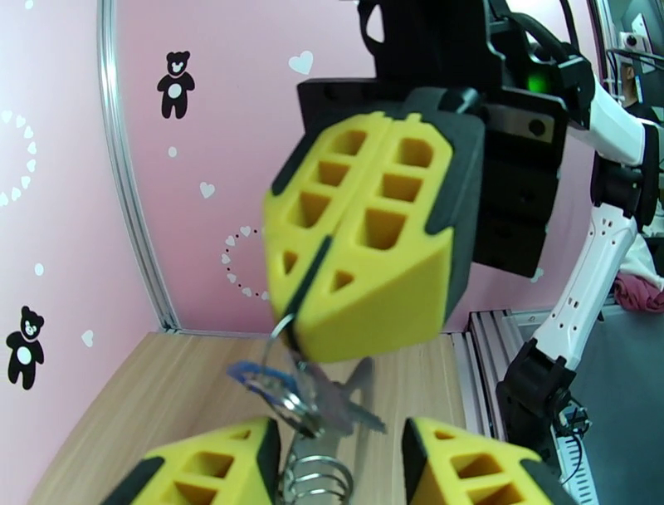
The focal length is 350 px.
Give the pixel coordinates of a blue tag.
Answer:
[251,373]

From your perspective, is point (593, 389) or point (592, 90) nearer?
point (592, 90)

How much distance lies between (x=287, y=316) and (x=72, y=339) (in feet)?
2.290

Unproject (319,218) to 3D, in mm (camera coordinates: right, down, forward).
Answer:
(-5, -11, 90)

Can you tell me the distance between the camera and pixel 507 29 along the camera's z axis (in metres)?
0.142

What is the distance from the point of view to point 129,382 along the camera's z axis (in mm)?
586

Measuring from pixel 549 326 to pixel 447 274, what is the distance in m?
0.361

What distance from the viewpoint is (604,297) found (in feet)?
1.055

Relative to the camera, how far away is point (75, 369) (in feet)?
1.663

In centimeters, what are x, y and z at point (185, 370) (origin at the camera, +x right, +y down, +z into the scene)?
(-30.8, 21.7, 62.2)

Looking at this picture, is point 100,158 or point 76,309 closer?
point 76,309

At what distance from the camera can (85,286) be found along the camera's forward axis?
1.877ft

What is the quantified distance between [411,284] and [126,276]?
0.819 meters

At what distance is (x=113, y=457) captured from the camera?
40.7 centimetres

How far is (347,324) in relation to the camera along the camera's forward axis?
0.074 meters

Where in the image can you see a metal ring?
(286, 325)

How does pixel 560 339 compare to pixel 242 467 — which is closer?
pixel 242 467

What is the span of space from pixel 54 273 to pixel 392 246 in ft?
2.278

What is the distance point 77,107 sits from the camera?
0.522m
